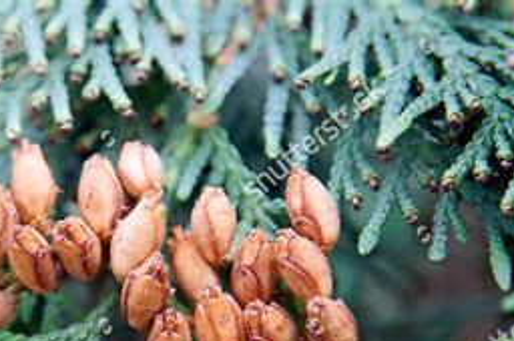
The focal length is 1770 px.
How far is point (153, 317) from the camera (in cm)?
20.6
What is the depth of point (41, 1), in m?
0.23
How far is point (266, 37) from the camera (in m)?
0.24
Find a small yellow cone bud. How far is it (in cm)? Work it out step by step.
Location: (137, 235)
Endpoints: (117, 277), (157, 197)
Apparent size = sqrt((157 - 117)**2 + (277 - 197)**2) = 89 px
Real size ~ 1.1 cm
Depth = focal length * real size / apparent size = 1770 * 1.1 / 89 = 21.9 cm
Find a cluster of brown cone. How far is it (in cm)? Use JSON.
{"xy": [151, 279], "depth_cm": 20.3}
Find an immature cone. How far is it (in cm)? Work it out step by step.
Location: (312, 209)
Endpoints: (292, 167), (330, 251)
Apparent size = sqrt((330 - 292)**2 + (251 - 167)**2) = 92 px
Real size ~ 1.1 cm
Depth = focal length * real size / apparent size = 1770 * 1.1 / 92 = 21.2 cm
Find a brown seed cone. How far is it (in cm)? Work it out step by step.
Location: (33, 185)
Endpoints: (25, 141), (41, 227)
Apparent size = sqrt((41 - 25)**2 + (227 - 141)**2) = 87 px
Real size ~ 1.1 cm
Depth = focal length * real size / apparent size = 1770 * 1.1 / 87 = 22.4 cm
